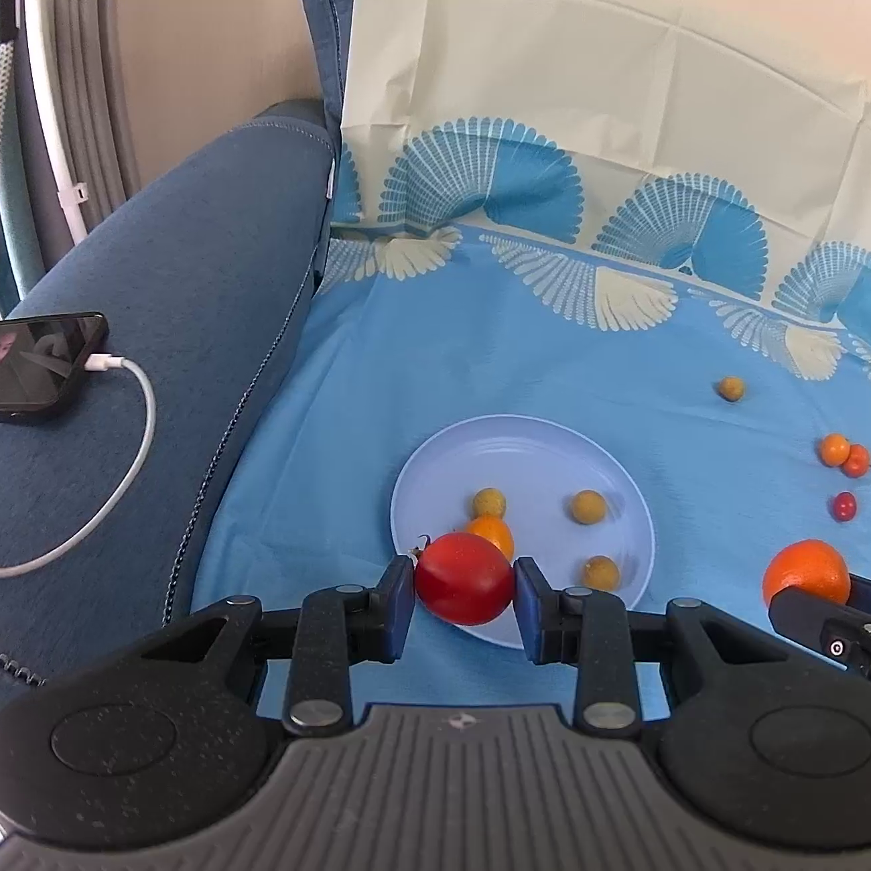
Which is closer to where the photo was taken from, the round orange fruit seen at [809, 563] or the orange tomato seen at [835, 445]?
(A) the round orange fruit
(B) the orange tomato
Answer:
A
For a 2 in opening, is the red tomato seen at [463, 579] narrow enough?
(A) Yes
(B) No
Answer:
A
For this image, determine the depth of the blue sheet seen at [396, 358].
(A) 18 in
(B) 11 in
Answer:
A
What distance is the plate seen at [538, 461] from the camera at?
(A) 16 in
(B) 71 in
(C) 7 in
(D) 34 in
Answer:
A
